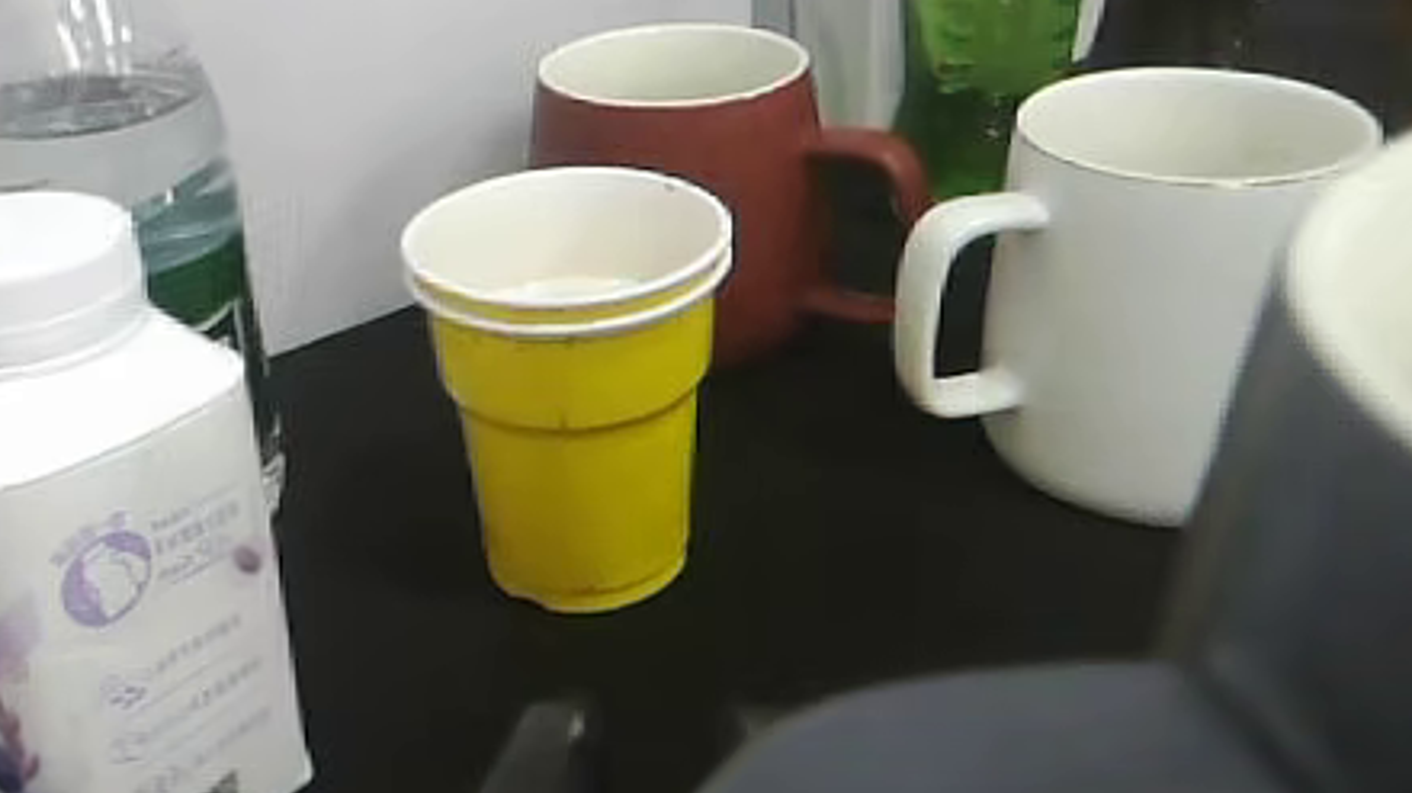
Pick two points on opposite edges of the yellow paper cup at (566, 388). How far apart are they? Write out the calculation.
Actual size: about 10.3 cm
Opposite edges: (566, 171), (566, 611)
Size in pixels = 611 - 171 = 440 px
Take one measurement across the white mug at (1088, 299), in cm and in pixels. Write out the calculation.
Actual size: about 11.3 cm
Opposite edges: (1005, 459), (1207, 72)
Size in pixels = sqrt((1207 - 1005)^2 + (459 - 72)^2) = 437 px
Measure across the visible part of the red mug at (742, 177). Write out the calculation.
Actual size: about 11.8 cm
Opposite edges: (611, 32), (873, 323)
Size in pixels = sqrt((873 - 611)^2 + (323 - 32)^2) = 392 px
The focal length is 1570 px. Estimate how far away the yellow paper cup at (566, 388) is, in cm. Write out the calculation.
Distance from the camera = focal length * actual size / size in pixels = 1570 * 10.3 / 440 = 36.8 cm
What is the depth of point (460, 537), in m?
0.382
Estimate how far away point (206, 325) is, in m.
0.356
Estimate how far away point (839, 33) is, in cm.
60.5
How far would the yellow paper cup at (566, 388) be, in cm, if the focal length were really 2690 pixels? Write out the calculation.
Distance from the camera = focal length * actual size / size in pixels = 2690 * 10.3 / 440 = 63.0 cm
